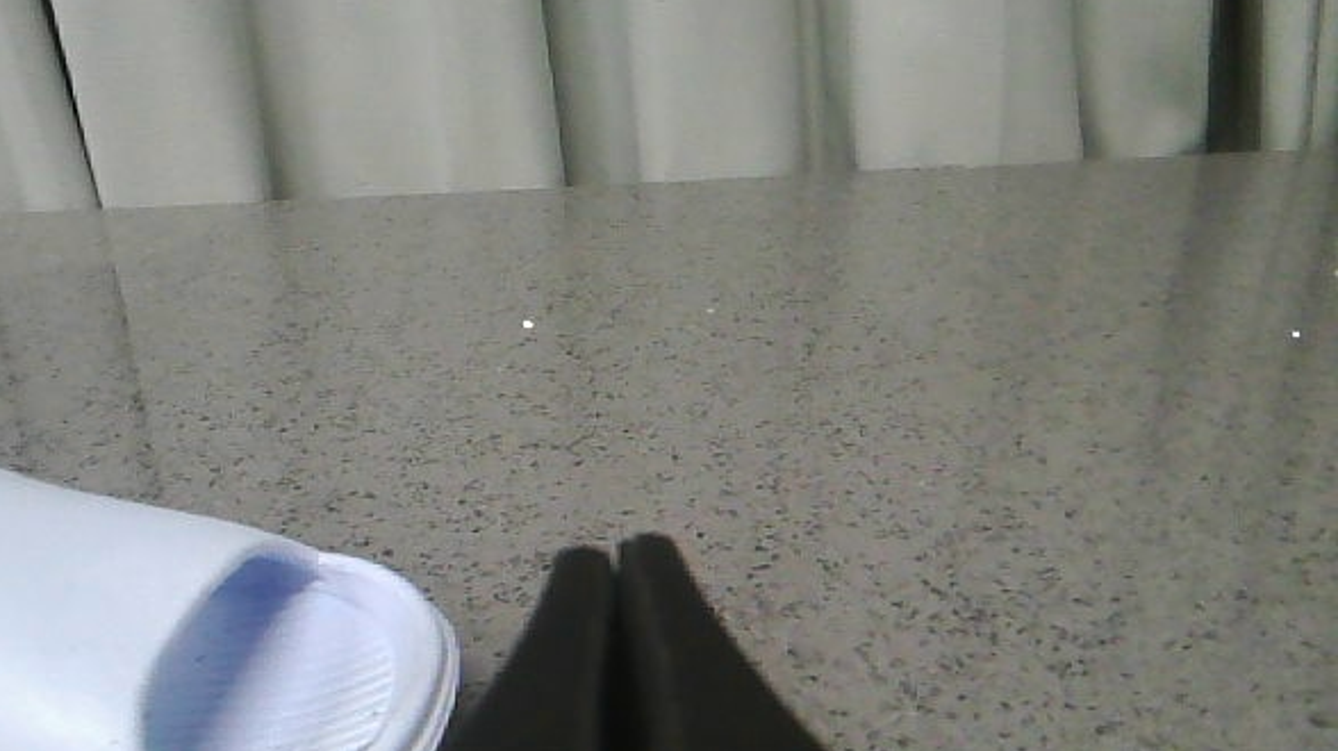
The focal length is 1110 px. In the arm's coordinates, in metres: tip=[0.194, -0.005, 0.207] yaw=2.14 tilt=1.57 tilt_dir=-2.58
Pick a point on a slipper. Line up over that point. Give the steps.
Slipper: at (87, 677)
Where the gripper would land: below the image
Error right in the image ≈ -0.093 m
Error up in the image ≈ 0.062 m
Image right, in the arm's axes = (cos(yaw), sin(yaw)) = (cos(2.14), sin(2.14)) = (-0.539, 0.842)
Image up, in the arm's axes = (-sin(yaw), cos(yaw)) = (-0.842, -0.539)
Move = error right * image right + error up * image up = -0.093 * (-0.539, 0.842) + 0.062 * (-0.842, -0.539) = (-0.002, -0.112) m
New position = tip + move = (0.194, -0.005) + (-0.002, -0.112) = (0.192, -0.117) m
Distance to move = sqrt((-0.002)^2 + (-0.112)^2) = 0.112 m
Already lined up (within 0.02 m)? 0.112 >= 0.02, so no
